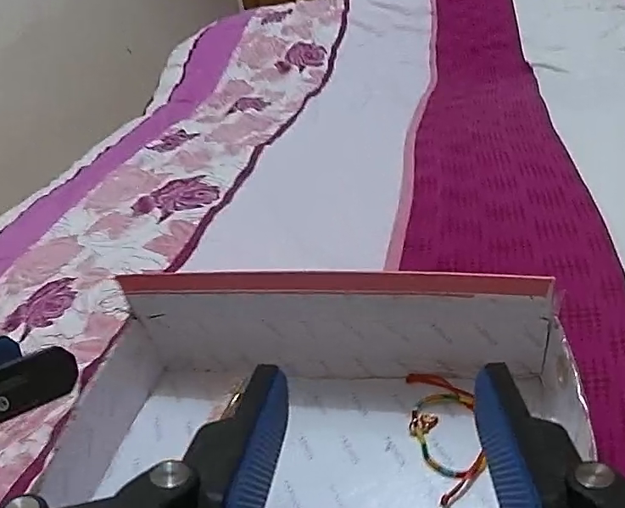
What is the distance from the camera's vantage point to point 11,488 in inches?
11.71

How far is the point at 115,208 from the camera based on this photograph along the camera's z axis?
2.110 feet

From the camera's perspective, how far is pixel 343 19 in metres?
1.09

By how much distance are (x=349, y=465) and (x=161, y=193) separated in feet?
1.54

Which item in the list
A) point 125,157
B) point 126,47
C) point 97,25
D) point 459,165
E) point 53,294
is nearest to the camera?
point 53,294

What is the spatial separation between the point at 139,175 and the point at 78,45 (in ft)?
5.24

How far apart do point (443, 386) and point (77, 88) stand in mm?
2099

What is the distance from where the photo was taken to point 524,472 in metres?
0.08

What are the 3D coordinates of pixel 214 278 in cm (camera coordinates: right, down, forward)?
(-5.9, 1.5, 30.6)

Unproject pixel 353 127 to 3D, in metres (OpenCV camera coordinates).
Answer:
(0.055, -0.176, 0.710)

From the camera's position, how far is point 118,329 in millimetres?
418

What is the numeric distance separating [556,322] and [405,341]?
8.9cm

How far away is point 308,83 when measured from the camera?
3.088 feet

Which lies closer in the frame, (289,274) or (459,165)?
(289,274)

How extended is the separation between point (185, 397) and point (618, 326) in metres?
0.30

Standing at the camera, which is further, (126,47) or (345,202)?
(126,47)

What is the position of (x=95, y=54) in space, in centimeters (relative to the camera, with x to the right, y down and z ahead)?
(-96.5, -84.9, 201.0)

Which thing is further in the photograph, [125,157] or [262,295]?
[125,157]

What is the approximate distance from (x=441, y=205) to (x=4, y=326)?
0.46 m

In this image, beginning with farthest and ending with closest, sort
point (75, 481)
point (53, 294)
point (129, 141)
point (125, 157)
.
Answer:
point (129, 141), point (125, 157), point (53, 294), point (75, 481)

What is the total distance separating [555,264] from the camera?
1.207 feet

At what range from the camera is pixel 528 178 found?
48.7 centimetres

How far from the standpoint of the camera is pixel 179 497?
0.240 feet
